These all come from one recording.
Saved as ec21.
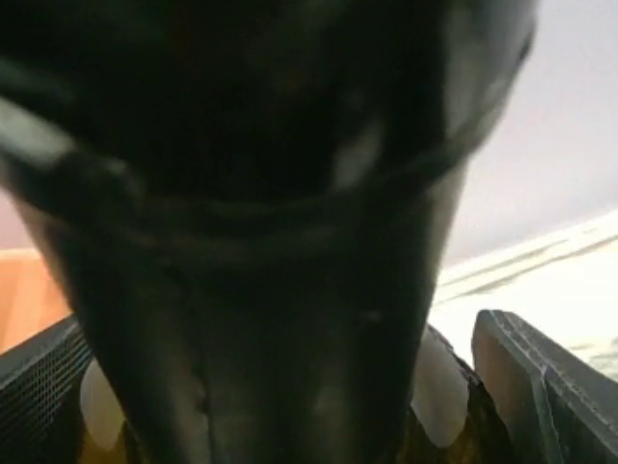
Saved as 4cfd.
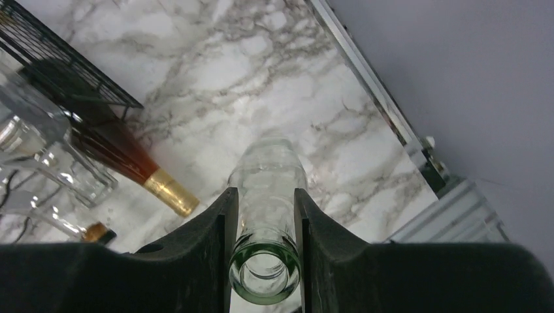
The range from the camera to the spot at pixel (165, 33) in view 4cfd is 0.36 m.
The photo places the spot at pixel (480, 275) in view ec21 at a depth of 0.79 m.
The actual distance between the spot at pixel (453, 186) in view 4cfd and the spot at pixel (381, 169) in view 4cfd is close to 0.12 m.
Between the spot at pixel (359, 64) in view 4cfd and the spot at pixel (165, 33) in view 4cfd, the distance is 0.26 m.
